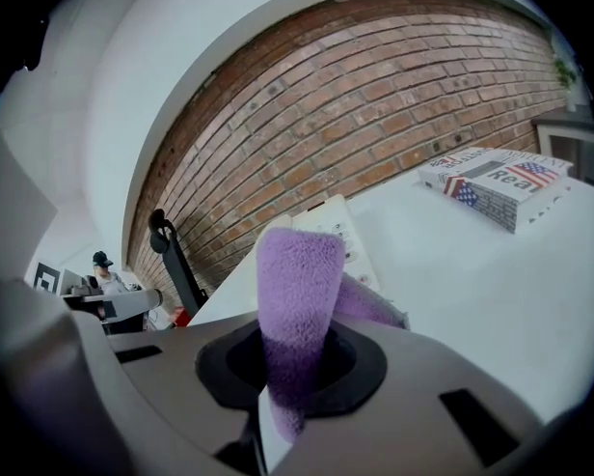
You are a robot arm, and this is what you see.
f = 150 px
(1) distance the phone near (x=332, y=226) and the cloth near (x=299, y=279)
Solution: 156 mm
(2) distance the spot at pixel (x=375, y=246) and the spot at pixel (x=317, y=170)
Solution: 347 mm
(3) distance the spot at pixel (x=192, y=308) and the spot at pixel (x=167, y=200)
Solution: 628 mm
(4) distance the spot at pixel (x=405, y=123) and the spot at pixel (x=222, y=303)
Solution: 722 mm
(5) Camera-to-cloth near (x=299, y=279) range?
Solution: 59 mm
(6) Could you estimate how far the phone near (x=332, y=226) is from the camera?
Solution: 203 mm
